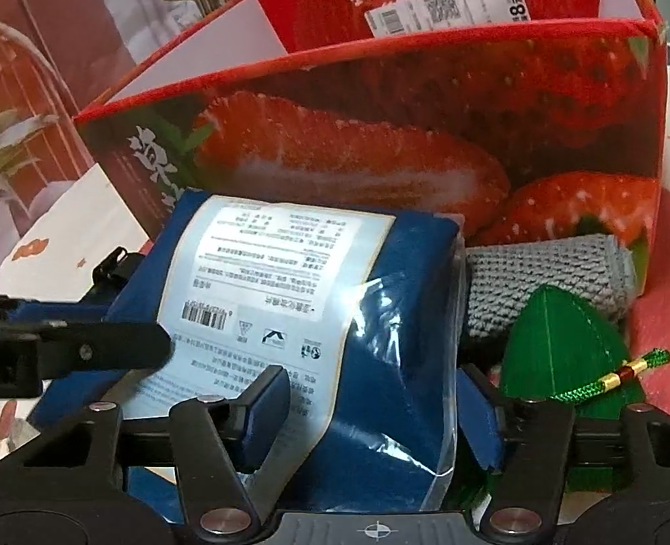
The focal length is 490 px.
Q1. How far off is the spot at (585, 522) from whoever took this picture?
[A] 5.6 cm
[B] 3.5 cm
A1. A

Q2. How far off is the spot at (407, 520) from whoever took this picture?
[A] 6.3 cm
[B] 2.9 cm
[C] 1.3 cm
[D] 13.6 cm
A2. A

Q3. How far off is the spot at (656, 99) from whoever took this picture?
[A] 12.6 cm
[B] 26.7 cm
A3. A

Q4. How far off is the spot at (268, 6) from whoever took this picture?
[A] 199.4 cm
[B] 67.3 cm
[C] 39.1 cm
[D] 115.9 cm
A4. C

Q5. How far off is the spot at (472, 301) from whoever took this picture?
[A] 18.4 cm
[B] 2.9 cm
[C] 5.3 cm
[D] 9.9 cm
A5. A

